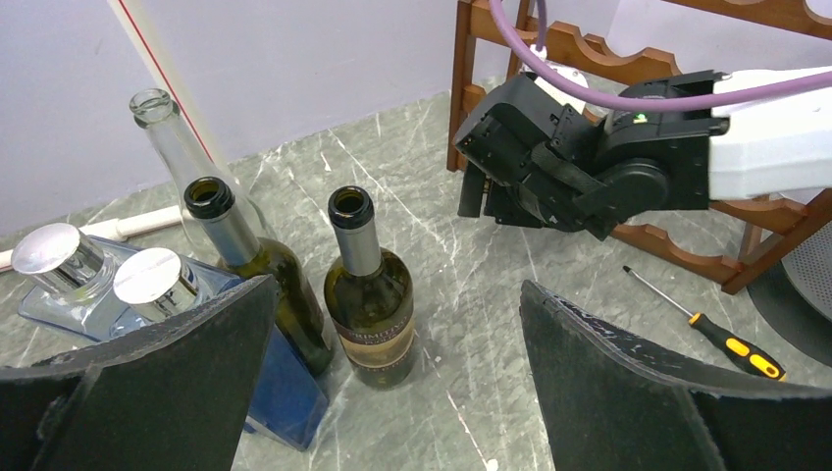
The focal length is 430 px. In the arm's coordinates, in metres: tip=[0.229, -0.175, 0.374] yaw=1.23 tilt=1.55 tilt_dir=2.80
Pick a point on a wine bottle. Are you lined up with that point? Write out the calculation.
Wine bottle: pixel (368, 285)
Going straight down, the gripper lands at: (404, 469)
Gap right in the image: about -0.029 m
Gap up in the image: about 0.094 m
Image right, in the arm's axes = (cos(yaw), sin(yaw)) = (cos(1.23), sin(1.23)) = (0.334, 0.942)
Image up, in the arm's axes = (-sin(yaw), cos(yaw)) = (-0.942, 0.334)
Move = gap right * image right + gap up * image up = -0.029 * (0.334, 0.942) + 0.094 * (-0.942, 0.334) = (-0.098, 0.004) m
New position = tip + move = (0.229, -0.175) + (-0.098, 0.004) = (0.131, -0.171) m
Length of the move = sqrt((-0.098)^2 + 0.004^2) = 0.098 m
Lined up (within 0.02 m)? 0.098 >= 0.02, so no
